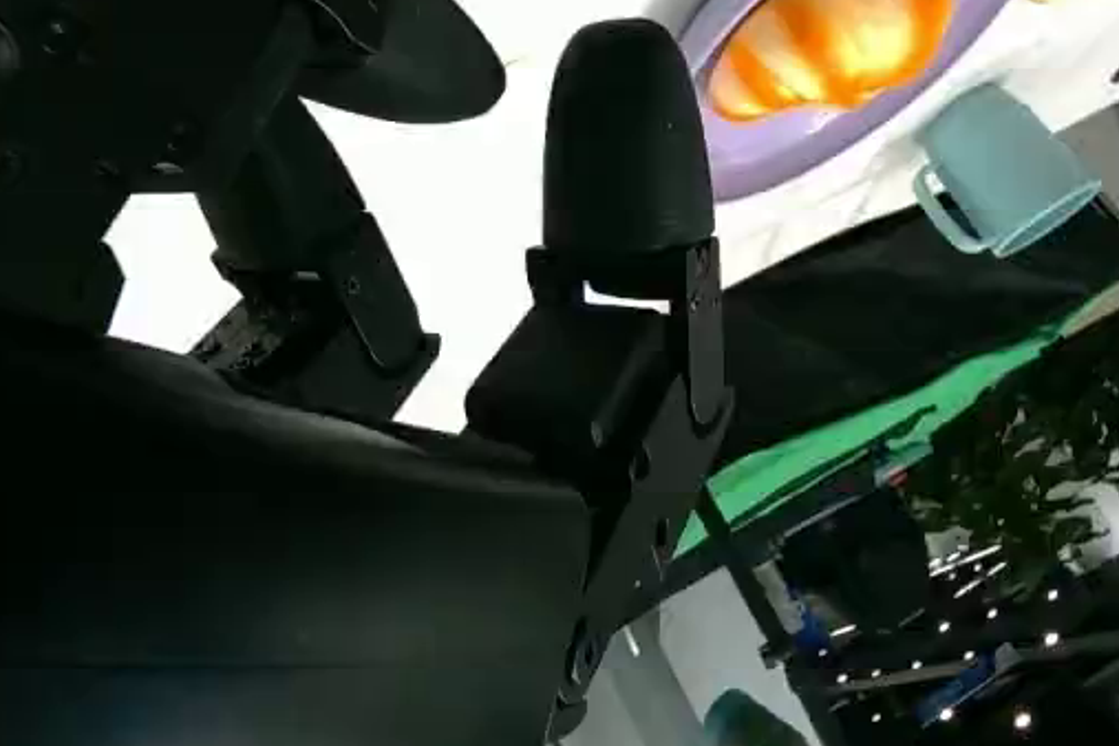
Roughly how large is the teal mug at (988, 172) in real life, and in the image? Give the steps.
Physical span: about 11.1 cm
Endpoints: (939, 117), (1045, 235)
Apparent span = sqrt((1045 - 939)^2 + (235 - 117)^2) = 159 px
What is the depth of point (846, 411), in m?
1.013
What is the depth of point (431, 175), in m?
0.336
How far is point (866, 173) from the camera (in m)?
0.598
